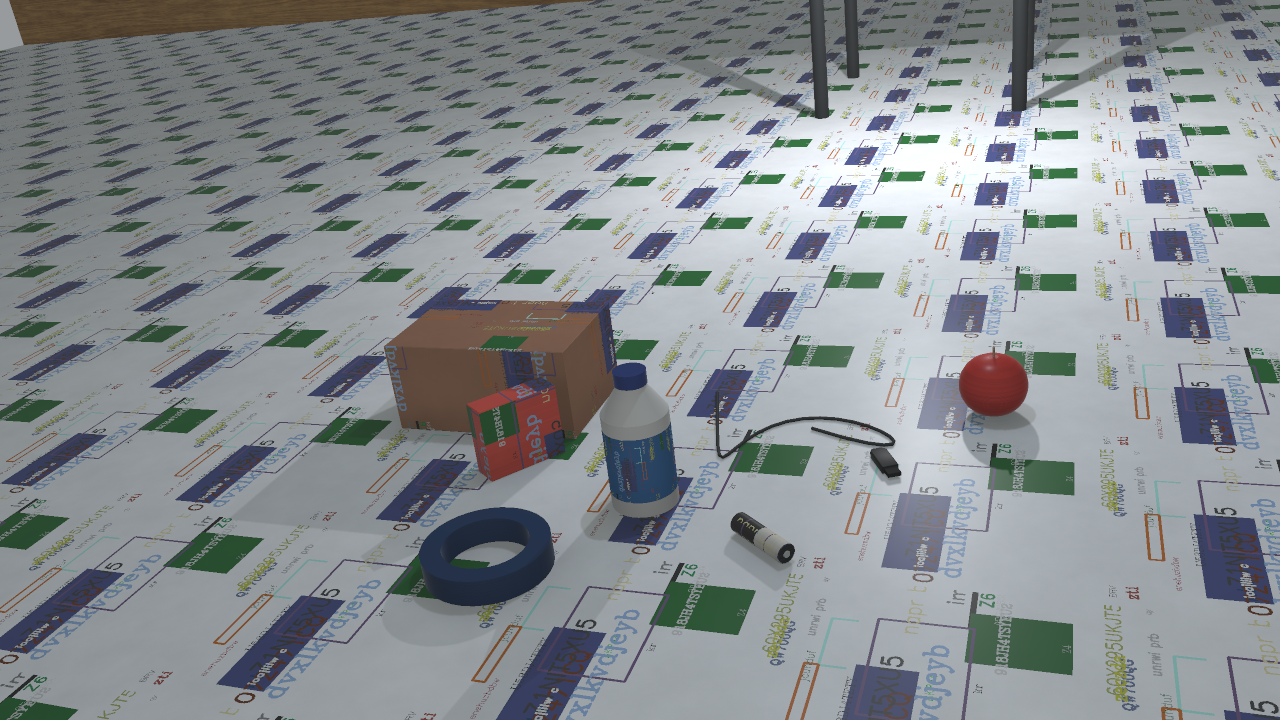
In camera coordinates, the plug near (885, 462) has a depth of 1.056 m.
The range from the camera to the bottle near (638, 445) is 1.002 m.
The plug near (885, 462) and the surface at (623, 372) sit about 0.259 m from each other.
Of the two, the surface at (587, 422) and the battery near (762, 538), the farther is the surface at (587, 422).
The Euclidean distance from the bottle near (638, 445) to the battery near (762, 538) measures 0.135 m.
Along the camera's viewing axis, the surface at (507, 444) is 1.120 m out.
As far as I can tell, the surface at (639, 491) is 1.021 m from the camera.
